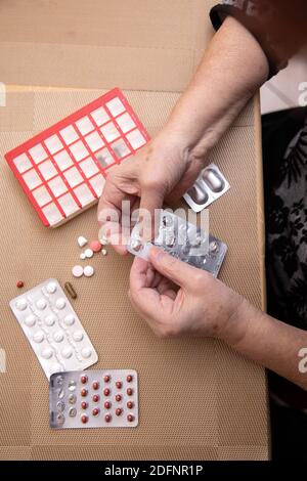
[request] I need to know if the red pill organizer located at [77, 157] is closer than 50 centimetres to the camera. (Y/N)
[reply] N.
